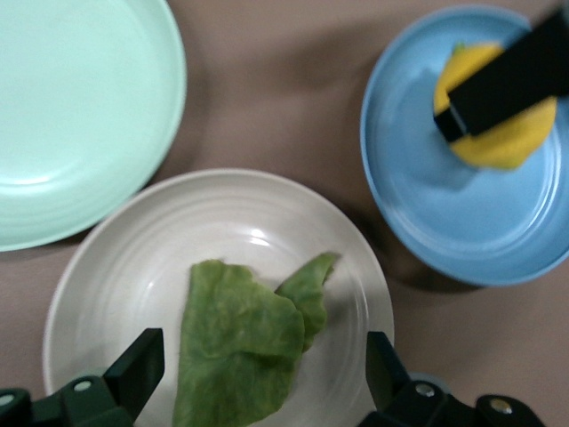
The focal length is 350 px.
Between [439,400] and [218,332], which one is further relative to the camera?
[218,332]

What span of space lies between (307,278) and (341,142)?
10.0 cm

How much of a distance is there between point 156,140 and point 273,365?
153 mm

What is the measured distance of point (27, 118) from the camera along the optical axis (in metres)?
0.20

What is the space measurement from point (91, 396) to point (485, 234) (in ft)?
0.85

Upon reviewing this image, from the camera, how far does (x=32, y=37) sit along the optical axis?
0.21 m

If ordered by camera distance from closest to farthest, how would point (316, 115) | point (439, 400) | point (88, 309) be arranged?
point (439, 400)
point (88, 309)
point (316, 115)

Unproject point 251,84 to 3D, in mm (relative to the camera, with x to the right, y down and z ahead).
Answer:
(-25, -91, 235)

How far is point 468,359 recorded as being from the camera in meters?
0.25

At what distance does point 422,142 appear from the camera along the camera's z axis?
0.828ft

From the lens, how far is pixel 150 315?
0.683 ft

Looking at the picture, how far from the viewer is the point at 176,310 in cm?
21.2

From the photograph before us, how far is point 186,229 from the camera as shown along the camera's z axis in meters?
0.21

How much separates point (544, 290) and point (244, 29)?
0.30 meters

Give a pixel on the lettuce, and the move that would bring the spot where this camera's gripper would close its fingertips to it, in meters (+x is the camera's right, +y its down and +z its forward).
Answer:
(244,342), offset (-0.014, 0.011, 0.037)

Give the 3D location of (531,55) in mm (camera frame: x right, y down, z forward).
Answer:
(106, -70, 148)

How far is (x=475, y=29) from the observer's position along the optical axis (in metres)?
0.25

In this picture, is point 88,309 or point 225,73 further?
point 225,73
